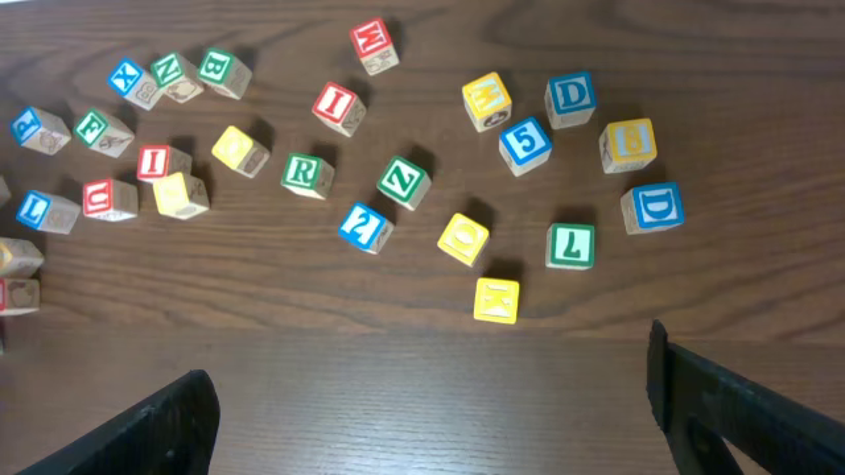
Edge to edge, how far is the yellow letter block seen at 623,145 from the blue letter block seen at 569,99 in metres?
0.016 metres
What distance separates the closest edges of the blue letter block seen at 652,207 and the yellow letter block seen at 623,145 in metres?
0.016 metres
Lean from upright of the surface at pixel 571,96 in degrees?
89 degrees
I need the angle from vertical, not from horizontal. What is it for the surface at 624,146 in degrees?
86 degrees
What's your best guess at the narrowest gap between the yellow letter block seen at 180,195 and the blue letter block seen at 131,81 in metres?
0.092 metres
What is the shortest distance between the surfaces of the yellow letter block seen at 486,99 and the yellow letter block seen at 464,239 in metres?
0.075 metres
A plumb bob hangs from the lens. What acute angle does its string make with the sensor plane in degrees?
78 degrees
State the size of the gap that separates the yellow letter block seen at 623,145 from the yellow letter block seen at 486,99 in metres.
0.071 metres
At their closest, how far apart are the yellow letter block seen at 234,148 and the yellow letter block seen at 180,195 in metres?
0.030 metres
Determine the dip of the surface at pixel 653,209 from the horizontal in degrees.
1 degree
